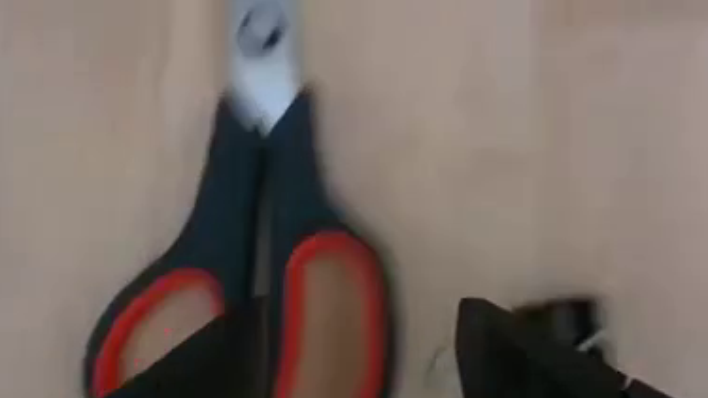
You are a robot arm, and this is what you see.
I'm checking: the red-handled scissors seen at 233,187 further than 40 cm from the camera? True or false?
=> False
Distance of the point at 365,321 from the lens?
=> Approximately 15.4 cm
Tell me if the point at 304,161 is beyond 10 cm from the camera. True or false?
=> True
I'd like the distance from the camera to the point at 68,153.
=> Approximately 16.3 cm
Give the depth of the point at 236,227 relative to the camera.
=> Approximately 15.5 cm
i need the depth for the point at 657,119
=> Approximately 16.7 cm
For this image, determine the depth of the point at 646,6.
=> Approximately 17.0 cm
From where this photo was taken, how far away is the point at 565,240?
=> Approximately 16.3 cm
